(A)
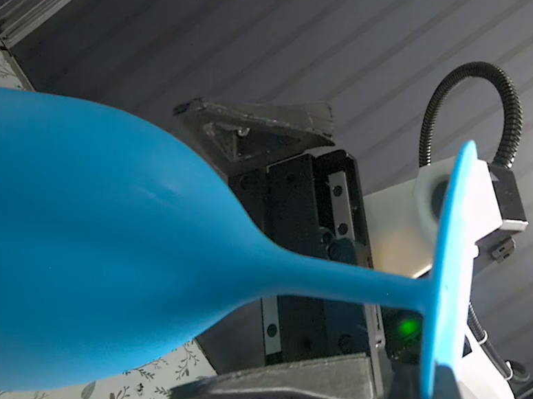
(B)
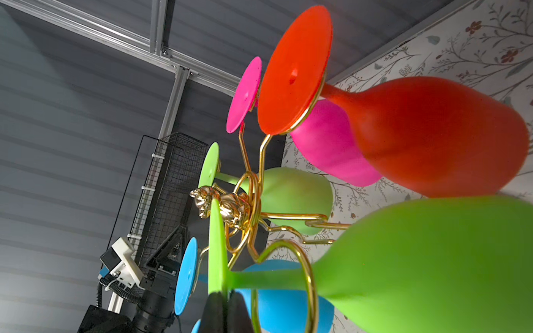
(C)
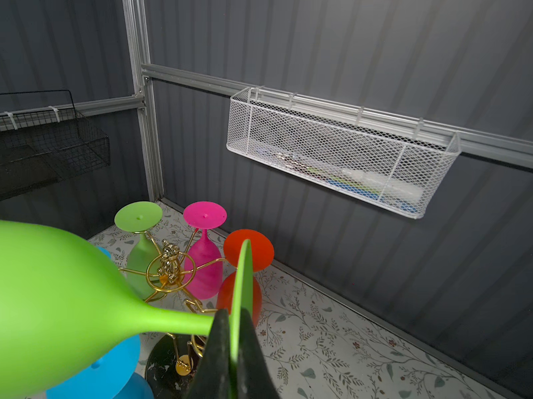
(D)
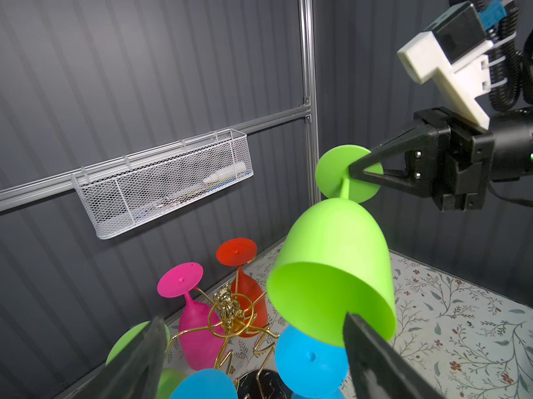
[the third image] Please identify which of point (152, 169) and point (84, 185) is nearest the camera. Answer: Point (84, 185).
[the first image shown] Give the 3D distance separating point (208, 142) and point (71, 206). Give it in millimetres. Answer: 103 mm.
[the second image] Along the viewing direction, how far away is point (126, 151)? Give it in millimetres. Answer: 671 mm.
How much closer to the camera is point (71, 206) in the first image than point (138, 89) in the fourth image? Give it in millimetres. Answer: 374 mm.
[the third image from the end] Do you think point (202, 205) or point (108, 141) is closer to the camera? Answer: Point (202, 205).
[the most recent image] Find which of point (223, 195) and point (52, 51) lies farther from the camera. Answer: Point (223, 195).
